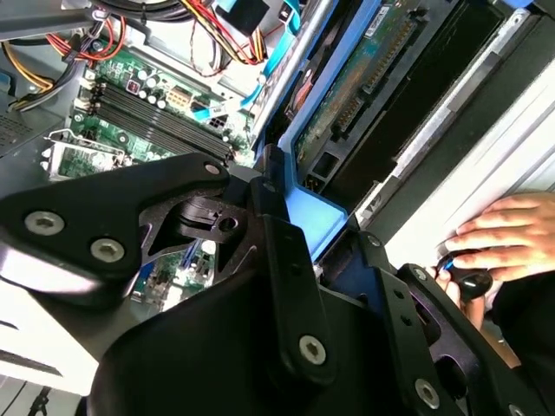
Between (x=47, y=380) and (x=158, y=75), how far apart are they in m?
0.282

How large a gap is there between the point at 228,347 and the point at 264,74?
0.739ft

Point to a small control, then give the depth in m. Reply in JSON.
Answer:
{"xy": [464, 278], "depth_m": 0.401}

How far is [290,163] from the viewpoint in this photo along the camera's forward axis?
144 mm

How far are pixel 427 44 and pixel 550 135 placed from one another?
34.3cm

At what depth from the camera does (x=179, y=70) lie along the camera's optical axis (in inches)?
12.37

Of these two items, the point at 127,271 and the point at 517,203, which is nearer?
the point at 127,271

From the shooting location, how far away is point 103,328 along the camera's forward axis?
0.215 feet

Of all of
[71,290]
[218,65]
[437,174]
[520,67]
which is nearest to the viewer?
[71,290]

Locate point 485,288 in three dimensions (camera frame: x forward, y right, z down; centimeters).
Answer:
(40.6, 24.9, 9.8)

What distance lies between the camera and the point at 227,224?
0.115 metres

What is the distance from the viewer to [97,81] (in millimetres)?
306

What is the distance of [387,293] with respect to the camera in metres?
0.093

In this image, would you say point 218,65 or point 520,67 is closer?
point 520,67

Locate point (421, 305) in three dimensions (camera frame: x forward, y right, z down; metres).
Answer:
(0.112, 0.048, 0.033)

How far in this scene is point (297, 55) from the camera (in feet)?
0.589

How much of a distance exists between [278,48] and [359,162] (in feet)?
0.485

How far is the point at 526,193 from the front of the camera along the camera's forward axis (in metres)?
0.387
